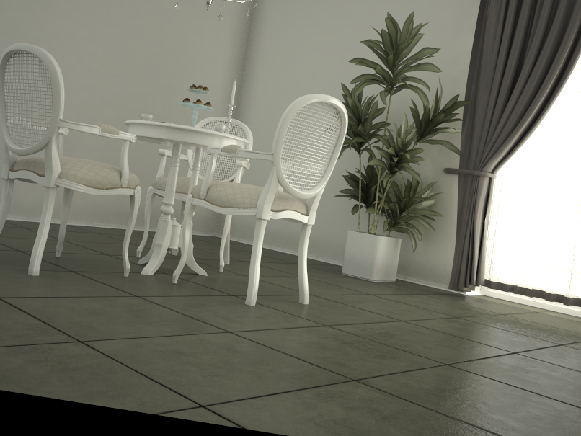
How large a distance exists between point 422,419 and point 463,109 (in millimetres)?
3616

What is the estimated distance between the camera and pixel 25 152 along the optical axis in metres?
2.97

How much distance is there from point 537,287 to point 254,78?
146 inches

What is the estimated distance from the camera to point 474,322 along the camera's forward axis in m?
3.66

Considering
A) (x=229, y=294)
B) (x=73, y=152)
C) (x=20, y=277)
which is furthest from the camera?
(x=73, y=152)

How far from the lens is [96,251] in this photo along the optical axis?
4139 mm

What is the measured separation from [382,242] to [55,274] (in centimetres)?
263

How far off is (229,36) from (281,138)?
4192 millimetres

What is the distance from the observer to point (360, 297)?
3960 millimetres

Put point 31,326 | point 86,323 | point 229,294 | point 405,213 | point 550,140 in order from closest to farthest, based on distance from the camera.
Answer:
point 31,326 → point 86,323 → point 229,294 → point 550,140 → point 405,213

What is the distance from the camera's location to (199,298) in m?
3.03

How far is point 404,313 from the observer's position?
11.8 feet

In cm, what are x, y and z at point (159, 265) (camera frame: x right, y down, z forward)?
(-74, 27, 360)

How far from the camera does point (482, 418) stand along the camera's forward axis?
185 centimetres

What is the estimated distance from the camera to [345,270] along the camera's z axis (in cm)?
512

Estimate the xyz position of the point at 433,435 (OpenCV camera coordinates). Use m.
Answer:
(0.35, 0.54, 1.63)

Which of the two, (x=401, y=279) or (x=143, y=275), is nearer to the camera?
(x=143, y=275)

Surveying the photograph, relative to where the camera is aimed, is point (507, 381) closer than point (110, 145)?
Yes

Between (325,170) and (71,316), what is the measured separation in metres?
1.54

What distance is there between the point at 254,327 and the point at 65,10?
13.3ft

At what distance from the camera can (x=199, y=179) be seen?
418 centimetres

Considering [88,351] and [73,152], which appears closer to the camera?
[88,351]

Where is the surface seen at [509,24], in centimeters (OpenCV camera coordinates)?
(164, -145, 468)
